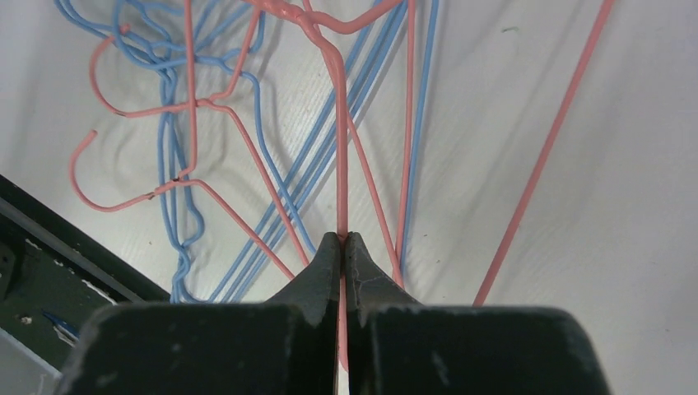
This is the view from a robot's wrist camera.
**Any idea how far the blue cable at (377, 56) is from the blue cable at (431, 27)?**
3.7 centimeters

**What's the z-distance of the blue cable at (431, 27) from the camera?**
21.6 centimeters

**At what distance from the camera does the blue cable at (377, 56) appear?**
22.7 centimeters

